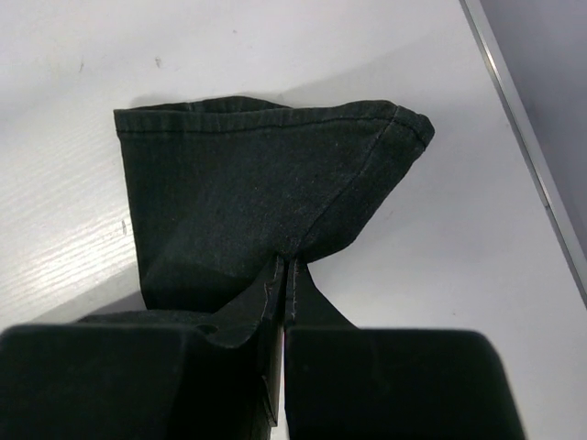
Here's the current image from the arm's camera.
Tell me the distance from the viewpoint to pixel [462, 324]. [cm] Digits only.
27.9
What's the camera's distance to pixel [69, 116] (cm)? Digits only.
24.9
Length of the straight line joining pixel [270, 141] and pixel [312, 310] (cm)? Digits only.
17.8
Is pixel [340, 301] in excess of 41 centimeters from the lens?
no
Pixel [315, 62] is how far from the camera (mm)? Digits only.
253
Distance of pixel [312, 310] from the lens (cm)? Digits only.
8.7
